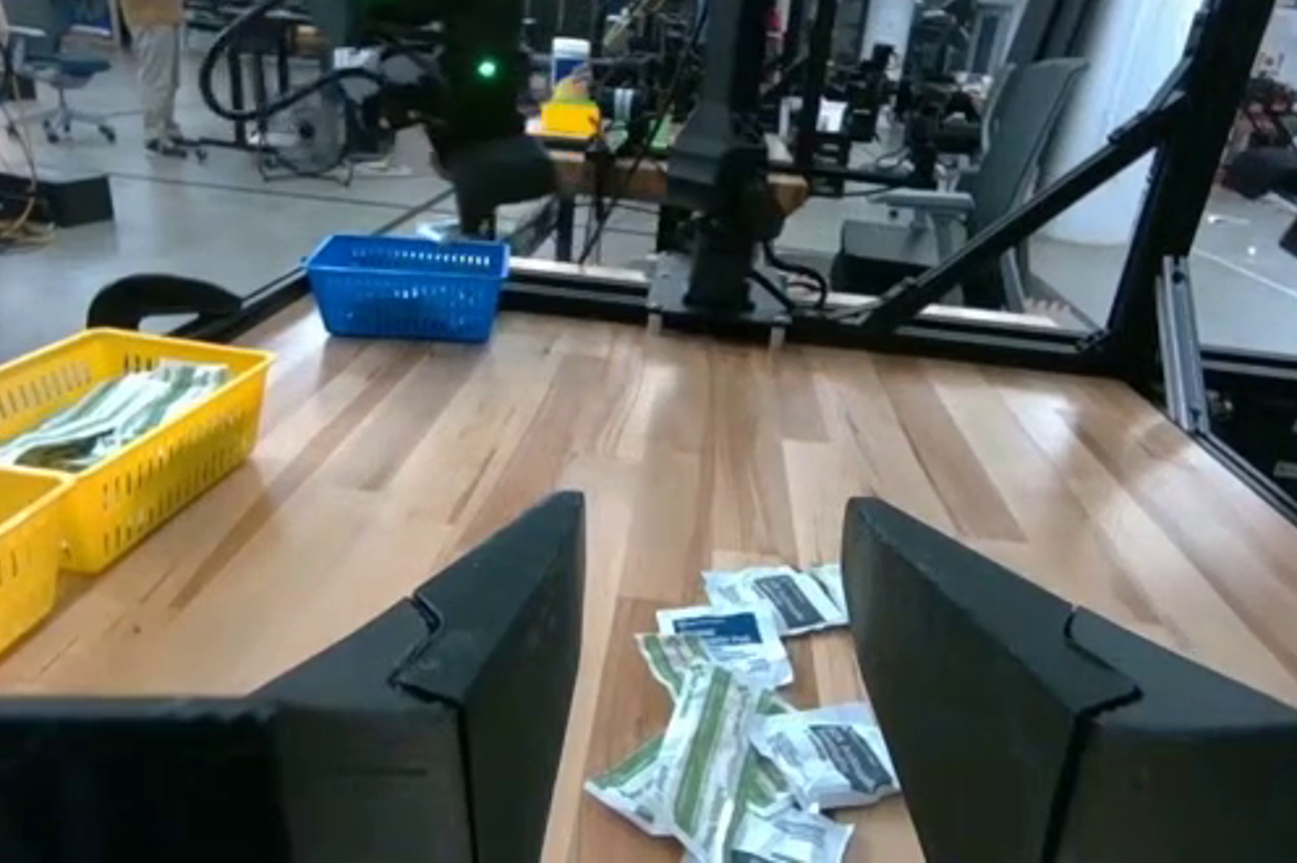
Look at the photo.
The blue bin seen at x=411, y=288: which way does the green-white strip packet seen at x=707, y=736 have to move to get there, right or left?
Left.
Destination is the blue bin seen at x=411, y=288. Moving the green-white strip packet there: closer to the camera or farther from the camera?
Farther.
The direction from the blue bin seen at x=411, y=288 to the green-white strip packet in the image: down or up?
Down.
